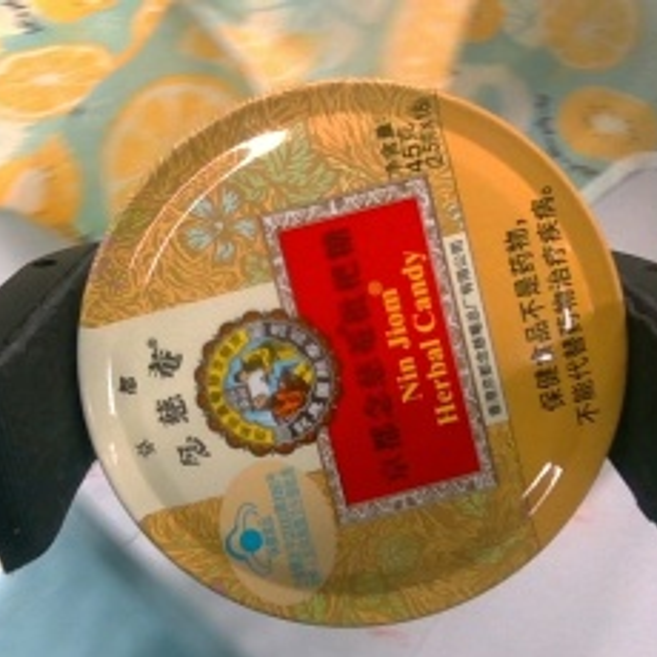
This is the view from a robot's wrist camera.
lens-to-round candy tin at (352, 329) distance ... 7.3 centimeters.
the round candy tin at (352, 329) width estimate ... 6.6 centimeters.
